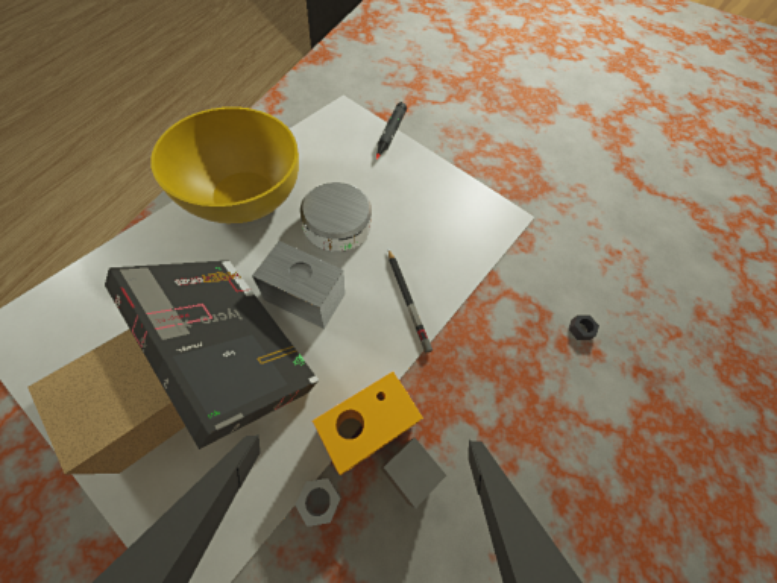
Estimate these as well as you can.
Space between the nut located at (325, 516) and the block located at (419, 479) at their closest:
1.6 inches
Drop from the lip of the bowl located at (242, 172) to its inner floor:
2.6 inches
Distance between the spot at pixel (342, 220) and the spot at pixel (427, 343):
6.7 inches
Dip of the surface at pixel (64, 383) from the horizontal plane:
0°
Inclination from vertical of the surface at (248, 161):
52°
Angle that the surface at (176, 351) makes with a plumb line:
51°
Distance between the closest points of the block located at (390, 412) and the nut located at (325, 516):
0.4 inches
